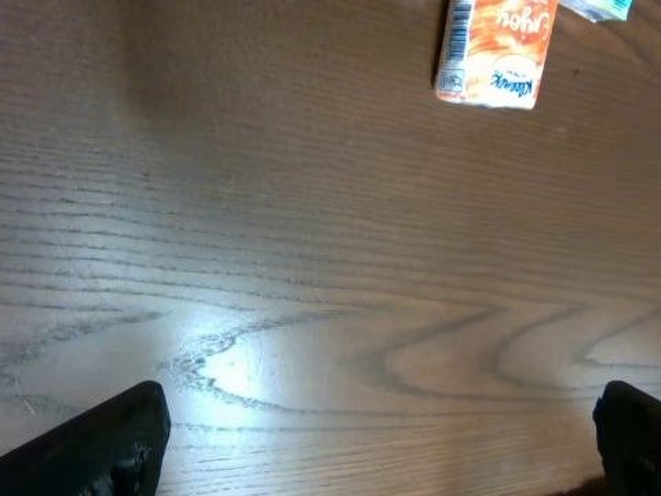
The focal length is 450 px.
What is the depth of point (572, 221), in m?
0.33
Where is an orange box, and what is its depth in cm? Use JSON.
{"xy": [499, 29], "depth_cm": 22.0}
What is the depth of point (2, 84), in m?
0.18
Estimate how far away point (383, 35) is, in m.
0.23
